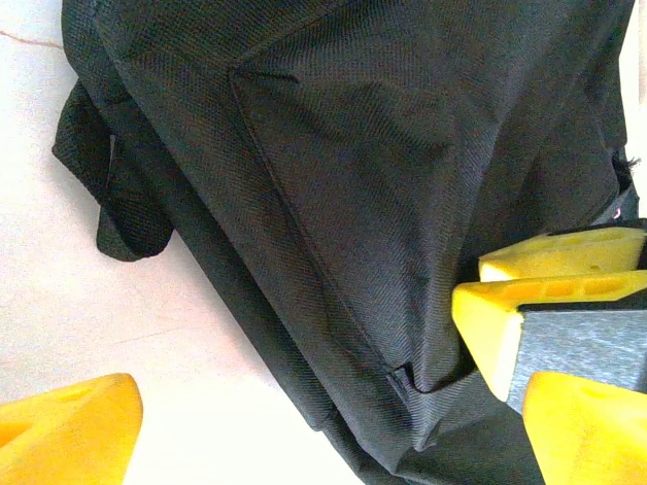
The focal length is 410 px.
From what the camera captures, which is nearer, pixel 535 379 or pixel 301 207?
pixel 535 379

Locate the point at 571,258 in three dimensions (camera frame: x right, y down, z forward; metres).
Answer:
(0.097, 0.006, 0.158)

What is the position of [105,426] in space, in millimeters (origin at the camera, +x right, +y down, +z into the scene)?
(-44, 37, 81)

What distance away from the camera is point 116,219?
15.2cm

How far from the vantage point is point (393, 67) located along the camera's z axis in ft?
0.412

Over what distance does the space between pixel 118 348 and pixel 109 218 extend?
5.4cm

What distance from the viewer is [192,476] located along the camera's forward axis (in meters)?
0.182

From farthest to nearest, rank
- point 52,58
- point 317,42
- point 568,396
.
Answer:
point 52,58, point 317,42, point 568,396

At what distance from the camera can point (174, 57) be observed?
11.3cm

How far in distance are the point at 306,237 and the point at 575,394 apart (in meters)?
0.096

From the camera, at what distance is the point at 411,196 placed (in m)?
0.143

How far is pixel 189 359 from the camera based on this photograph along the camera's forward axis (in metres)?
0.180

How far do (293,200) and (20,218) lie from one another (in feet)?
0.319

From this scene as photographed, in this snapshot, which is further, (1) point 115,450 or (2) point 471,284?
(2) point 471,284

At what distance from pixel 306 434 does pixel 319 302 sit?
10.1 cm

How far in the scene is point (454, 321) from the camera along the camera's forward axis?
6.35 inches

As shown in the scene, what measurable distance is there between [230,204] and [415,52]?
78 millimetres

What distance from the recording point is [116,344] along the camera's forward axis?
16.3cm

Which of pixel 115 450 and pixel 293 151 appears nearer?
pixel 115 450

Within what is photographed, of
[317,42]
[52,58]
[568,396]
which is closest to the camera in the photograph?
[568,396]

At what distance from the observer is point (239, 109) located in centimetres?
12.4

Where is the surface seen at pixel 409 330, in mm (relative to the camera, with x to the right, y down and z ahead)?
(35, 36, 166)

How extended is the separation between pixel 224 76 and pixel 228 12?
1.7 centimetres
